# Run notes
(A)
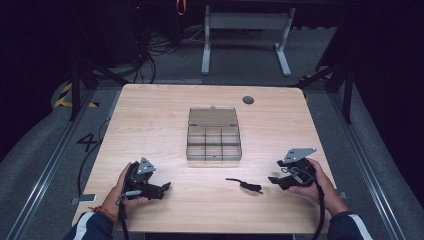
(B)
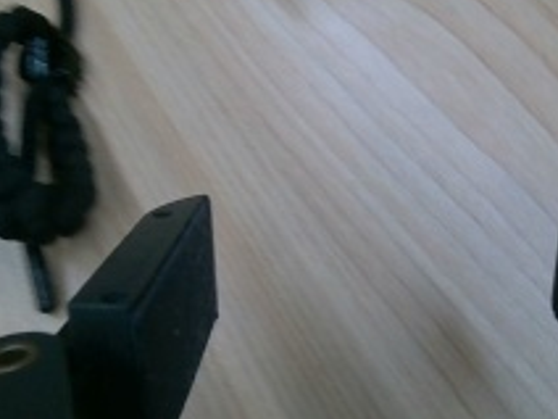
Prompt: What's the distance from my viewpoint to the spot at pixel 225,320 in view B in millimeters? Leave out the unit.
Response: 134

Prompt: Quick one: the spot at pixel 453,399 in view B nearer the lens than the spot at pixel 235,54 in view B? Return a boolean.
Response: True

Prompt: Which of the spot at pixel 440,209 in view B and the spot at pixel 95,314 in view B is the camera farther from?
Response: spot at pixel 440,209 in view B

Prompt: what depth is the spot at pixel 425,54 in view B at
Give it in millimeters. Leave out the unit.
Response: 153

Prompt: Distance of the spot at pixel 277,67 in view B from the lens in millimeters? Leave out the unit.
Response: 155

